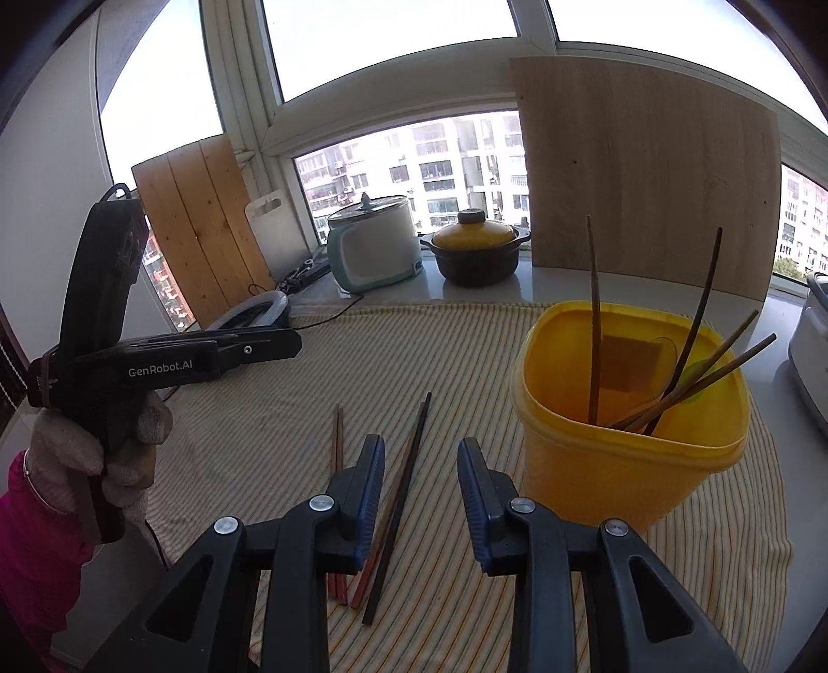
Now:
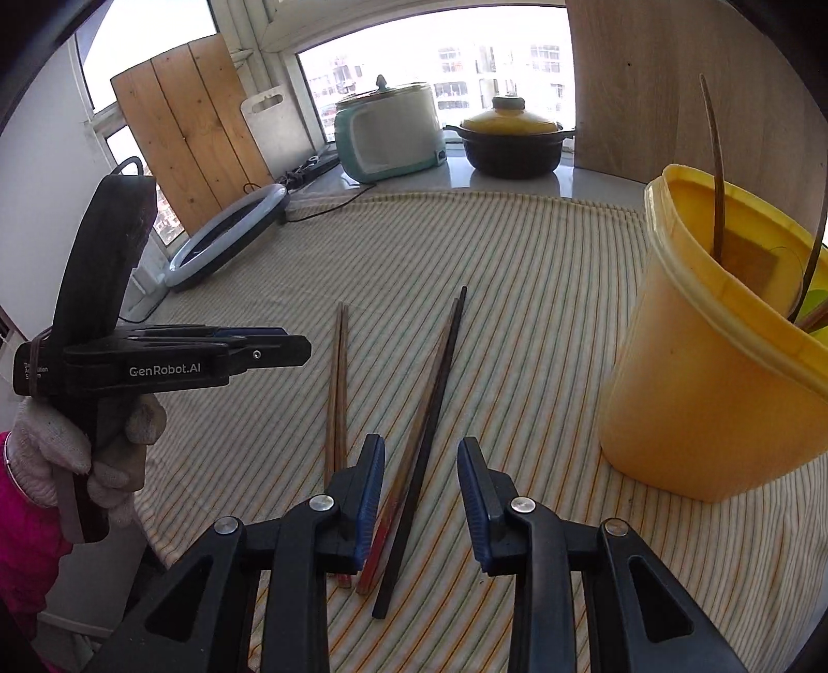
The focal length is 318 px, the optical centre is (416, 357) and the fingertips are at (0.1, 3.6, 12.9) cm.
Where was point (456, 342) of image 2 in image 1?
[421, 436]
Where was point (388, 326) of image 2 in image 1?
[372, 425]
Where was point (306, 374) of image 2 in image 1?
[312, 459]
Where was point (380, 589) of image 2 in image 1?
[367, 605]
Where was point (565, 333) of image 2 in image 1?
[503, 424]
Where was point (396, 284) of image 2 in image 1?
[379, 390]
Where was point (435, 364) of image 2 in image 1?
[406, 452]
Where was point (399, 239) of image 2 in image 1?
[382, 350]
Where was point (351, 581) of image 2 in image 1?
[347, 598]
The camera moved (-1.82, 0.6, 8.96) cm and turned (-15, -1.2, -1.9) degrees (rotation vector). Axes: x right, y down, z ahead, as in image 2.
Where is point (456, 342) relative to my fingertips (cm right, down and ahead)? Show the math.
Same point in image 1: (421, 436)
Lens distortion: small
Corrected for the turn = (421, 436) rotated by (15, 1.2, 1.9) degrees = (426, 351)
Parallax in x = 426 − 456 = -30 px
Pixels from centre = 426 − 416 = 10 px
Depth = (focal length × move right − pixels from centre × move ahead) / parallax = (318 × (-1.82) − 10 × 8.96) / (-30) = (-578.76 − 89.6) / (-30) = -668.36 / (-30) = 22.3 cm
Right of the camera = (x − centre x) × depth / focal length = (456 − 416) × 22.3 / 318 = 2.8 cm
Down from the camera = (y − centre y) × depth / focal length = (342 − 357) × 22.3 / 318 = -1.1 cm
From the fingertips = (right, down, depth) − fingertips = (2.8, -1.1, 22.3) − (0.1, 3.6, 12.9) = (2.7, -4.7, 9.4) cm
Between the fingers? no
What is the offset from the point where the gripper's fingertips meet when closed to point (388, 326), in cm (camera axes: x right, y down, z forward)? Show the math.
Same point in image 1: (372, 425)
Lens distortion: too large to triangulate
Estimated depth ≈ 25.3 cm
Right of the camera = (x − centre x) × depth / focal length = (388 − 416) × 25.3 / 318 = -2.2 cm
Down from the camera = (y − centre y) × depth / focal length = (326 − 357) × 25.3 / 318 = -2.5 cm
From the fingertips = (right, down, depth) − fingertips = (-2.2, -2.5, 25.3) − (0.1, 3.6, 12.9) = (-2.3, -6.1, 12.4) cm
Between the fingers? no
